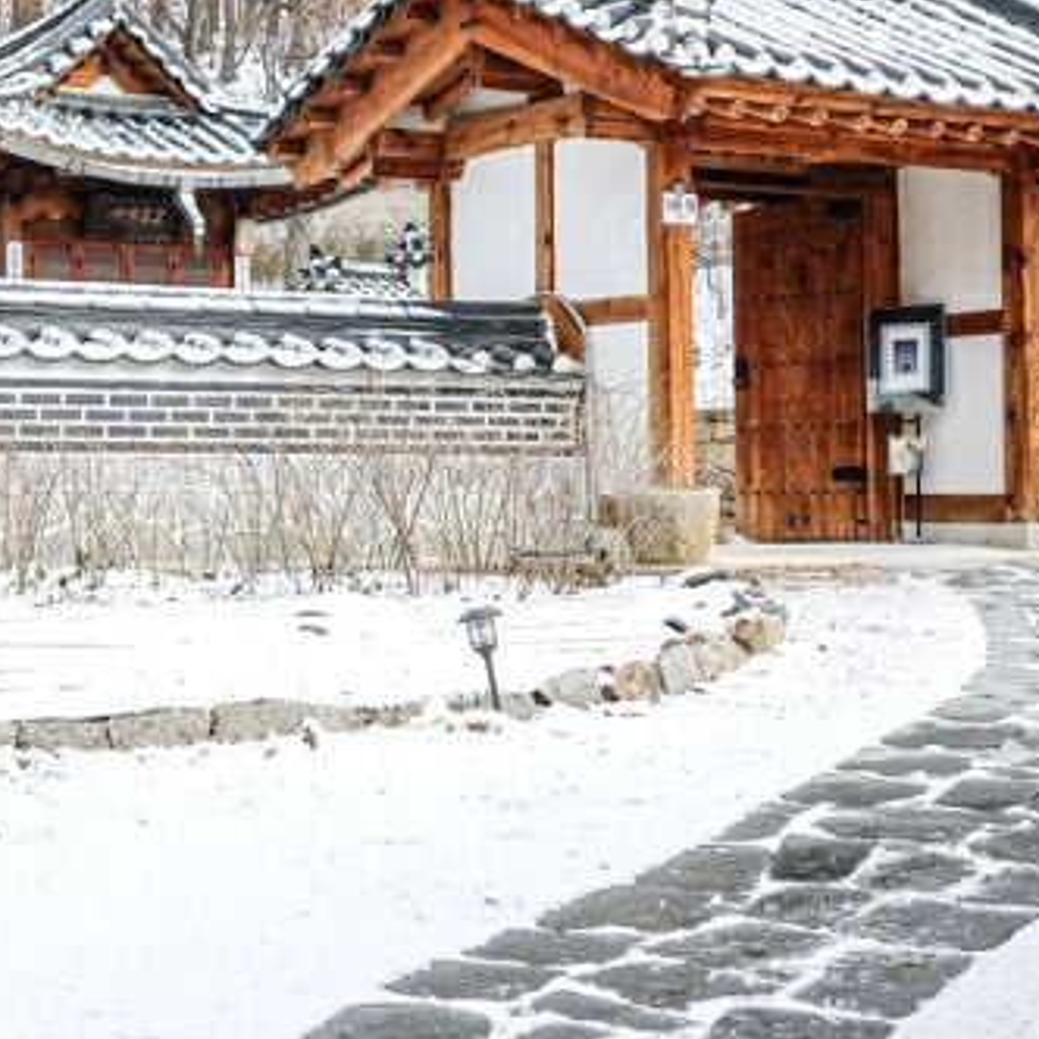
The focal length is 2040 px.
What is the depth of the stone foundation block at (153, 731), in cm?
561.7
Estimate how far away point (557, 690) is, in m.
6.36
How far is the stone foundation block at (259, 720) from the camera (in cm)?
575.4
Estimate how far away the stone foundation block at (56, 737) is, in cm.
549.2
